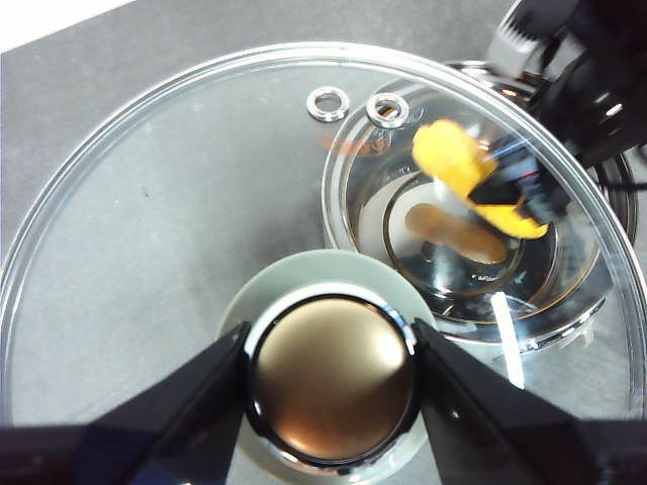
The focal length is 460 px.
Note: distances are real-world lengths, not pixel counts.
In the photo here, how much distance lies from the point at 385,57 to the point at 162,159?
41.7 cm

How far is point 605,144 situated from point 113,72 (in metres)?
0.57

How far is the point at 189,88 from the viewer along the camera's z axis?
189 mm

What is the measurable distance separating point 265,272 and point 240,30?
0.57 m

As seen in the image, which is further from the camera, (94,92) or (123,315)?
(94,92)

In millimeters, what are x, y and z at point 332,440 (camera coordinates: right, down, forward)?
(0, 45, 106)

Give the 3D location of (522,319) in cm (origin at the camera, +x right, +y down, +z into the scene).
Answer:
(15.1, 6.1, 36.5)

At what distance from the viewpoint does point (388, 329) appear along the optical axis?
4.28 inches

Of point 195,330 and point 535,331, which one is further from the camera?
point 195,330

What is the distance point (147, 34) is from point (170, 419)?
658mm

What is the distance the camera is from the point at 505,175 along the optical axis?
0.28 metres

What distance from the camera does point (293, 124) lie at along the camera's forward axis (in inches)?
21.60

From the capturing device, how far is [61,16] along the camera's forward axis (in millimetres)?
615

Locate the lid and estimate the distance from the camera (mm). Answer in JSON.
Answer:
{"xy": [203, 202], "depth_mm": 525}

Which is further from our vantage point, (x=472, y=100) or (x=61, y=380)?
(x=61, y=380)

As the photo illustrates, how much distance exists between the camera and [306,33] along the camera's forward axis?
59.7 cm

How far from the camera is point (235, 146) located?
545 mm

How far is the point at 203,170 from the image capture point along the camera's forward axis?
0.54 m
